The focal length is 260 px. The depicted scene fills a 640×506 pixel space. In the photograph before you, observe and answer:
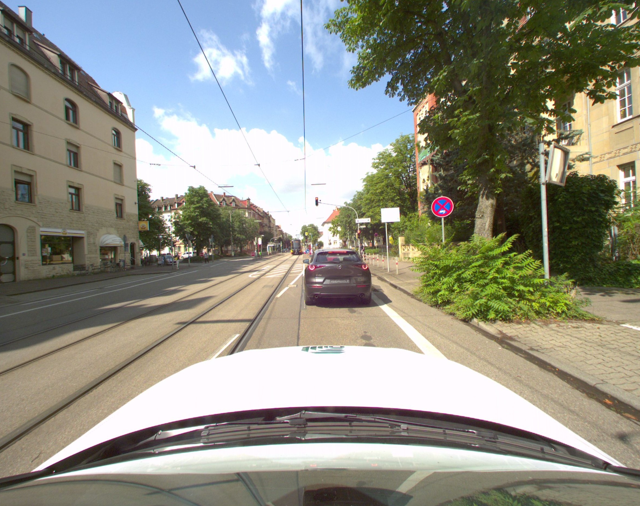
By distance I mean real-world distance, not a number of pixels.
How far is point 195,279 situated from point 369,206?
2679 centimetres

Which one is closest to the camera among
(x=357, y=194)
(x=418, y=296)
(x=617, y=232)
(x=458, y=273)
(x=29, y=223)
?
(x=458, y=273)

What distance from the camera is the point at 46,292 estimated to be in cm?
1360

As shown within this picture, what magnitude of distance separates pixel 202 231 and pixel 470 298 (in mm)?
49436

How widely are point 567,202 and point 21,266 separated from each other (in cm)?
2782

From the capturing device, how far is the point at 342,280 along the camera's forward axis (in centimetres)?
664

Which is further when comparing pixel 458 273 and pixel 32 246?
pixel 32 246

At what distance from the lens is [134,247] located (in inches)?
1117

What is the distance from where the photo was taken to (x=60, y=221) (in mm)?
19752

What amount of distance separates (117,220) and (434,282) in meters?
30.0

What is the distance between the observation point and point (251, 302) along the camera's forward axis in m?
7.65

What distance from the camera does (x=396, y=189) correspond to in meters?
33.4

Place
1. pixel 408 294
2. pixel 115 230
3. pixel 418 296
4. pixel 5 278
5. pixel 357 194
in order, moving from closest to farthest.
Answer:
pixel 418 296 → pixel 408 294 → pixel 5 278 → pixel 115 230 → pixel 357 194

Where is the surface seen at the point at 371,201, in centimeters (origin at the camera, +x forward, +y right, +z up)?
(3578, 702, 695)

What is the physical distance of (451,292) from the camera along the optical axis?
20.8 ft

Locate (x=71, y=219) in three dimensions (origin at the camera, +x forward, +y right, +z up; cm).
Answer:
(2058, -1951, 258)

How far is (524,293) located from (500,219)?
25.6ft

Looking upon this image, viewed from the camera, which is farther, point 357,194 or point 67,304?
point 357,194

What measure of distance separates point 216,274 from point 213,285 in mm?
6937

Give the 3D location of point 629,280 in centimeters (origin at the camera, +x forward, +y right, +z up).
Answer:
(714, 838, -72)

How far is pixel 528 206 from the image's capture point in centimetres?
845

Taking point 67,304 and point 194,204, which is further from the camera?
point 194,204

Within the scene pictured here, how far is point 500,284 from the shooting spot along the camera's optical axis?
17.6 ft
